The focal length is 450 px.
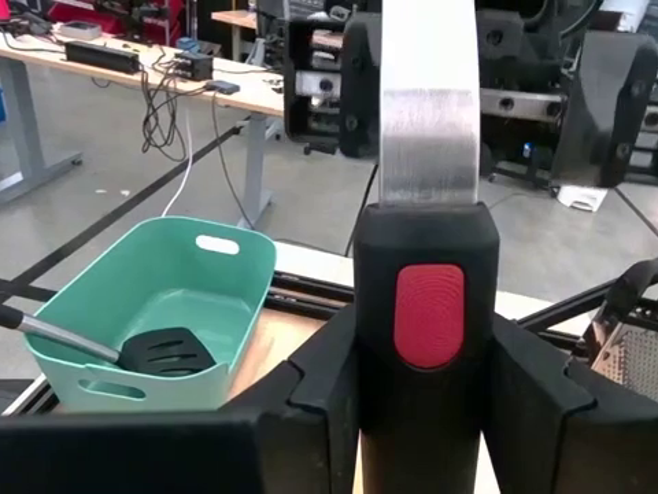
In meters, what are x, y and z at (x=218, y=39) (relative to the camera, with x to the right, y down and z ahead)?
(-1.010, -1.929, 4.251)

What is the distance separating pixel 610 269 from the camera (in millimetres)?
2739

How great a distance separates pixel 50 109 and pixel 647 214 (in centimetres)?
491.8

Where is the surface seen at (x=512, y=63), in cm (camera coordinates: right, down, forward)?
(8.0, -8.0, 18.5)

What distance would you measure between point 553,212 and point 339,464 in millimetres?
3789

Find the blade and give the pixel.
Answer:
(425, 124)

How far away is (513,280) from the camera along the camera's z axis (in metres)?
2.466

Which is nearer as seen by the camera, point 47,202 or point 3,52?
point 3,52

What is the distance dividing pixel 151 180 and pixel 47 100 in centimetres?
151.6

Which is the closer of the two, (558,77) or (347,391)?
(347,391)

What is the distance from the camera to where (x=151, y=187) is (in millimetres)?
2772

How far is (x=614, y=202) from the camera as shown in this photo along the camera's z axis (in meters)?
3.795

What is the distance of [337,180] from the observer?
3.268 meters

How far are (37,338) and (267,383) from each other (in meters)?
0.437

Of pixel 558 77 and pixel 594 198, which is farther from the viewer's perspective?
pixel 594 198

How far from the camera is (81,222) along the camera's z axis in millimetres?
2355

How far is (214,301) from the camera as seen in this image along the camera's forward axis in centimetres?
66.8

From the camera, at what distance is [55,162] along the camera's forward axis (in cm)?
277.4

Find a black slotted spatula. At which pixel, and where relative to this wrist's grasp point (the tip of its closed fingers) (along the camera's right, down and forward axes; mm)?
(161, 354), offset (-219, 108, 440)
